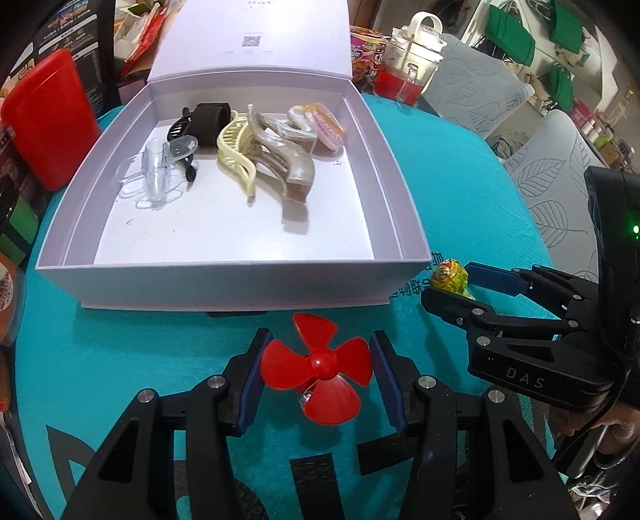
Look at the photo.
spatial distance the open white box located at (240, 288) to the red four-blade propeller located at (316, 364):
2.0 inches
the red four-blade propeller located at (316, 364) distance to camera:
3.8 inches
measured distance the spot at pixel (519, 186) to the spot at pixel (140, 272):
22.1 inches
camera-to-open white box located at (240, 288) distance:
4.5 inches
